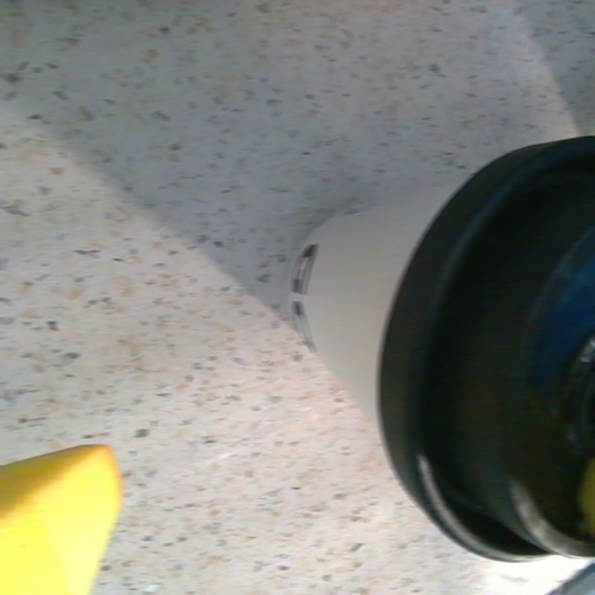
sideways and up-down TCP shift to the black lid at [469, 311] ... 0.8in to the right and 1.3in up.
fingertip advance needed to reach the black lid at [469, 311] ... 0.2in.
